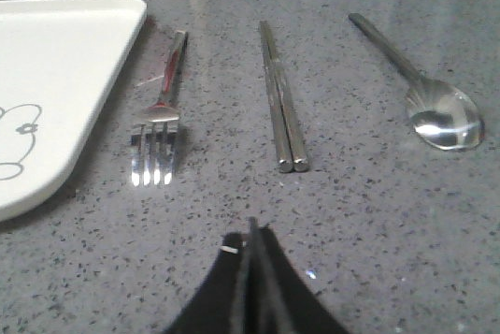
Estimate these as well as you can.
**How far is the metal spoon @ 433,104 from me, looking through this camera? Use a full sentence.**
The metal spoon @ 433,104 has a depth from the camera of 9.9 inches.

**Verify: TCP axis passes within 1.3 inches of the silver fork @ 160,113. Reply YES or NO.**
NO

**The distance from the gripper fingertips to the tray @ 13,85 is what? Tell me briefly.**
Straight-line range from the fingertips to the tray @ 13,85: 9.8 inches.

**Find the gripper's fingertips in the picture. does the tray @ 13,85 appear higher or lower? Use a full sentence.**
In the picture, the tray @ 13,85 appears higher than the gripper's fingertips.

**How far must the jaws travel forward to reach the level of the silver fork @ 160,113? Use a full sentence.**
For the fingertips to be even with the silver fork @ 160,113, the arm must advance 5.2 inches.

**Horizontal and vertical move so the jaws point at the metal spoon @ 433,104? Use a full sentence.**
To center the metal spoon @ 433,104 on the tool axis, the gripper moves 3.9 inches to the right and 0.0 inches up.

